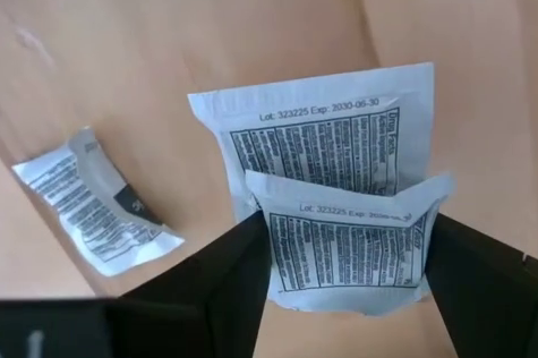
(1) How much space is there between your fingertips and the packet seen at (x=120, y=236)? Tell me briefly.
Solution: Looks like 9.0 cm.
